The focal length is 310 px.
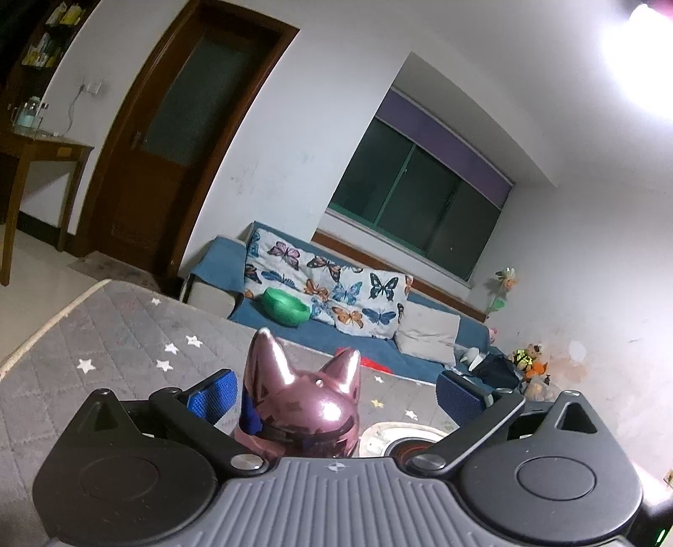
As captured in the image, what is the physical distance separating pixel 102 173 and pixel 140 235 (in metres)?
0.59

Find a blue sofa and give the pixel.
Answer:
(378, 349)

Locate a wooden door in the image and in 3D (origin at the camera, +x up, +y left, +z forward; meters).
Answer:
(168, 147), at (1.073, 1.230, 1.839)

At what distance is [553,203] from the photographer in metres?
2.52

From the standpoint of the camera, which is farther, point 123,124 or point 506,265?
point 506,265

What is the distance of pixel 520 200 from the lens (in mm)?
2941

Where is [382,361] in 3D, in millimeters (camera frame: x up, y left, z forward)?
(-373, -250, 1759)

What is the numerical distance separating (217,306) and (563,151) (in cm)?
321.9

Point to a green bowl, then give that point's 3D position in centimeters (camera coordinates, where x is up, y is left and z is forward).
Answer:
(286, 306), at (-5.2, 25.1, 150.2)

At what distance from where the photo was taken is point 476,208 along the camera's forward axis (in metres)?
3.10

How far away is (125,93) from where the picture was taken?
137.4 cm

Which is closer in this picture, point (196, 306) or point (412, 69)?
point (196, 306)

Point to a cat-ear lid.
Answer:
(303, 404)

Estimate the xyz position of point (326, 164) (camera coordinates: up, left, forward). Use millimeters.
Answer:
(855, 79, 1921)

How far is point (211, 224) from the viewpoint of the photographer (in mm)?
1898

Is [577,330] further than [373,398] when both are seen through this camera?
Yes

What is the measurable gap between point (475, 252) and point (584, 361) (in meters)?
1.78

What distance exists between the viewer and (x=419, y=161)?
277.4 centimetres

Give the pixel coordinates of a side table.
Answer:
[38,147]

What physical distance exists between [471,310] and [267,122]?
8.245 feet

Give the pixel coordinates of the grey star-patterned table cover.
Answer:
(105, 336)

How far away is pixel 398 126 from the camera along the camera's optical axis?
260.1 centimetres

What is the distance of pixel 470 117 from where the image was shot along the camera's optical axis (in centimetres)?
232.0
